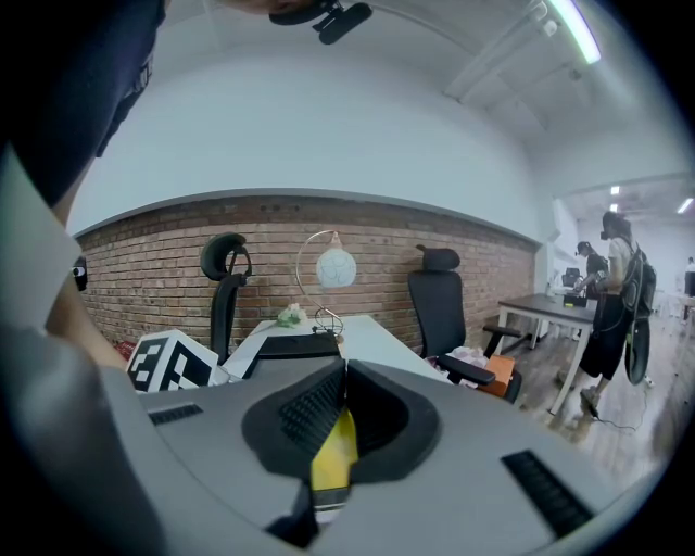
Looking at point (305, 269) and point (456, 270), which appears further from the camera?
point (456, 270)

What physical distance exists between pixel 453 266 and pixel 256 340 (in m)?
1.144

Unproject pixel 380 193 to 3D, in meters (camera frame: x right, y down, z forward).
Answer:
(0.173, -0.470, 0.829)

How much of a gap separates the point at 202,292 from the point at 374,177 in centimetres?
118.0

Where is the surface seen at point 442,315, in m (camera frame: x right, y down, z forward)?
(0.552, 0.213, 0.880)

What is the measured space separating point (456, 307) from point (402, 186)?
32.81 inches

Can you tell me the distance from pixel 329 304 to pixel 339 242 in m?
0.498

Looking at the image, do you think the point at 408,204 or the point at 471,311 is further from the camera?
the point at 471,311

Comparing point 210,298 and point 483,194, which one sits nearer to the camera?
point 210,298

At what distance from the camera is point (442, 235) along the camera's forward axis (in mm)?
1093

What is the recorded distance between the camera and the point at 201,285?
759mm

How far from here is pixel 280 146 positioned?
686 millimetres

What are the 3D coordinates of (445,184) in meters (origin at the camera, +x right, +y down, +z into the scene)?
(0.664, -0.656, 0.936)

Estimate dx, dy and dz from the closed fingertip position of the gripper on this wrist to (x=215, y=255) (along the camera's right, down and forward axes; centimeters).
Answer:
(-42.7, -13.0, 33.7)

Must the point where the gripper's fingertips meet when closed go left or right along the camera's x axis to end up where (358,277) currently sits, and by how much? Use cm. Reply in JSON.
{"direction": "right", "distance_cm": 6.6}

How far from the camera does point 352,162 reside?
30.78 inches

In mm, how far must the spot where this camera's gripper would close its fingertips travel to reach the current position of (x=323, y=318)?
816

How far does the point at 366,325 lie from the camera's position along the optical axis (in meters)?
0.817

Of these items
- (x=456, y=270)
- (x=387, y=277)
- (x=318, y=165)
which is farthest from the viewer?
(x=456, y=270)

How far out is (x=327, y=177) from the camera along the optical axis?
75.8cm

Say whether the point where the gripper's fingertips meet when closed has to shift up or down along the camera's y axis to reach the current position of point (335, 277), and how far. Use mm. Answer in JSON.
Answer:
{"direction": "up", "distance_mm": 59}

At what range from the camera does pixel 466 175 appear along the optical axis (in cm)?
98.6

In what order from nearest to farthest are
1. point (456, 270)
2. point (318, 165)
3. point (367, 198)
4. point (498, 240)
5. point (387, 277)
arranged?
point (318, 165) → point (367, 198) → point (387, 277) → point (456, 270) → point (498, 240)

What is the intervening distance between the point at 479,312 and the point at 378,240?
1.187 m

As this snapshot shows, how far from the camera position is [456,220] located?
3.675 ft

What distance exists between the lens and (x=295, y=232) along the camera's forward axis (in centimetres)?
86.7

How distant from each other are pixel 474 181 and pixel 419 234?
70.4 cm
